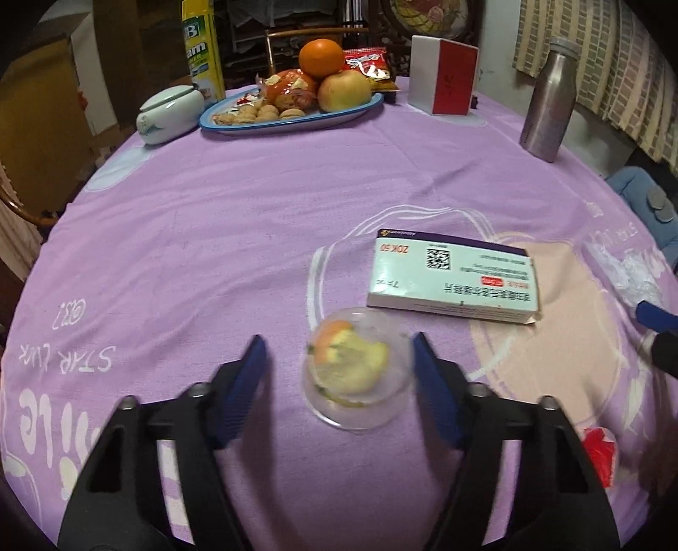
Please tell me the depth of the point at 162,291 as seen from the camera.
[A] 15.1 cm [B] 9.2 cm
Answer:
A
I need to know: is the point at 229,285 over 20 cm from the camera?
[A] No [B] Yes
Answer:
A
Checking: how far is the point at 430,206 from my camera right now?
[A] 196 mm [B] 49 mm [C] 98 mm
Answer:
A
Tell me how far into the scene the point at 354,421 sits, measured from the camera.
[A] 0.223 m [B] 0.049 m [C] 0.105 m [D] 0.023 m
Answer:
C
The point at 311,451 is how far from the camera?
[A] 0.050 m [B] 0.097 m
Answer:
B
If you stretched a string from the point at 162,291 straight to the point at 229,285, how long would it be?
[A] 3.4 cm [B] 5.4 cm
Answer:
B
